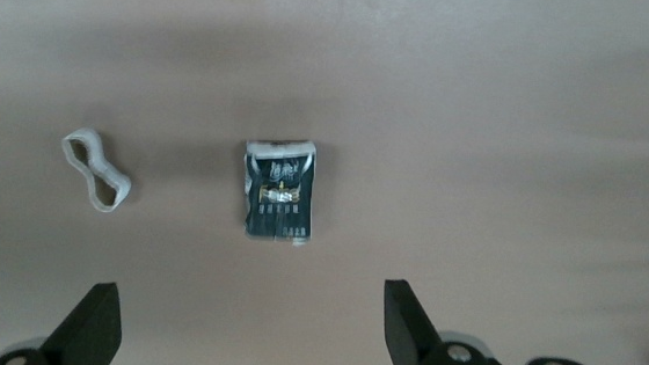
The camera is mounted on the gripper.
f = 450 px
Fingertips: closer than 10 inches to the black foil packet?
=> yes
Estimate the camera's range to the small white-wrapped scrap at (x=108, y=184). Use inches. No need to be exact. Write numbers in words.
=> fifteen inches
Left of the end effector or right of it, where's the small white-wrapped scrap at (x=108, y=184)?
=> left
